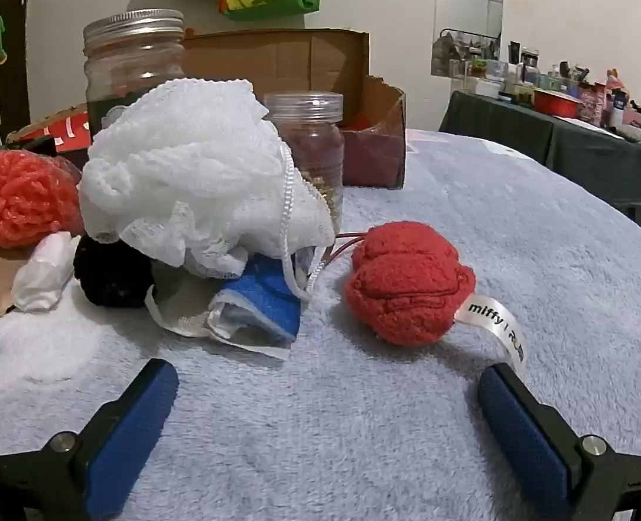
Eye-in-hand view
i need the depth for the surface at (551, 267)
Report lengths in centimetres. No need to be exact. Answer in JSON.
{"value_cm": 17}
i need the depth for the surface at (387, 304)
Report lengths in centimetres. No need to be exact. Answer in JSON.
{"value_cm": 11}
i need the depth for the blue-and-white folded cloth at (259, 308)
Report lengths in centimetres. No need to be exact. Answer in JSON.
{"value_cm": 11}
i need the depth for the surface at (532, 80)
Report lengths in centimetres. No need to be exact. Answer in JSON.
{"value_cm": 103}
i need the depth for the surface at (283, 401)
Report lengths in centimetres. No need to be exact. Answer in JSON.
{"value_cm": 10}
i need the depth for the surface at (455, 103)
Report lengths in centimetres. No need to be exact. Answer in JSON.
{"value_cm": 122}
